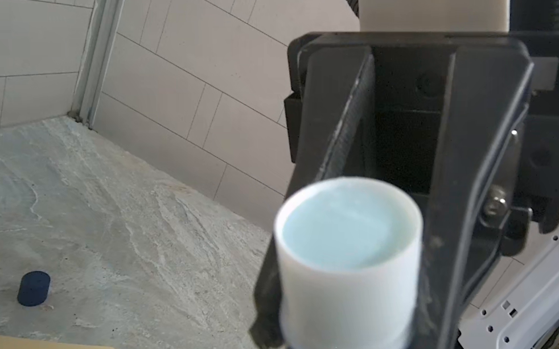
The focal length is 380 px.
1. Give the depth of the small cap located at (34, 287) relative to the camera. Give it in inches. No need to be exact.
18
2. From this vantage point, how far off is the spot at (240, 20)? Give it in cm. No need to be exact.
72
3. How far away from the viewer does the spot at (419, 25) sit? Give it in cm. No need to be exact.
12
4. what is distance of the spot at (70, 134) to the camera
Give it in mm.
760
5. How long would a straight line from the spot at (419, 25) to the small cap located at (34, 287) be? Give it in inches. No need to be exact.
19
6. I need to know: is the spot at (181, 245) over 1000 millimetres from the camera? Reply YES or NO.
NO
